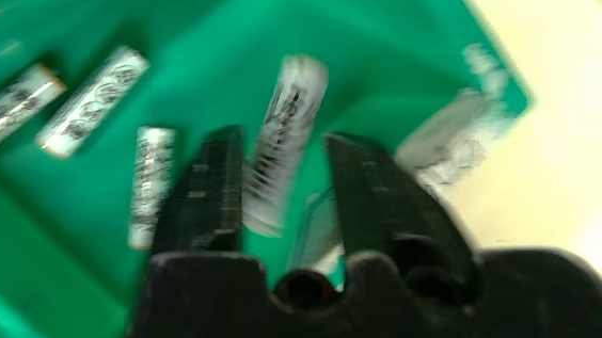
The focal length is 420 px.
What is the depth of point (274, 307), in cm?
5.4
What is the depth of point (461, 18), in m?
0.105
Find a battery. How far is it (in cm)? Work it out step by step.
Location: (85, 109)
Opposite edges: (48, 152), (137, 52)
Size in pixels = √((137 − 48)² + (152 − 52)²) = 134 px
Physical size ≈ 4.6 cm
Depth = focal length × physical size ÷ size in pixels = 420 × 4.6 ÷ 134 = 14.4 cm
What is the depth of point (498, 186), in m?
0.199
